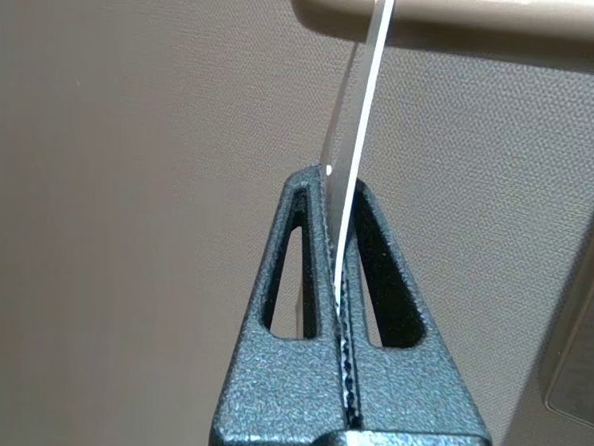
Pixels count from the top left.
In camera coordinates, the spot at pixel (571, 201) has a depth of 186 millimeters.
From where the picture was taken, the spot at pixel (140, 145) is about 296 millimeters away.
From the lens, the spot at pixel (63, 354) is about 495 millimeters away.
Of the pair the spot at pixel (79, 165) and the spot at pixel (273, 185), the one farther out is the spot at pixel (79, 165).
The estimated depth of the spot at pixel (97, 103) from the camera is 300 millimeters.
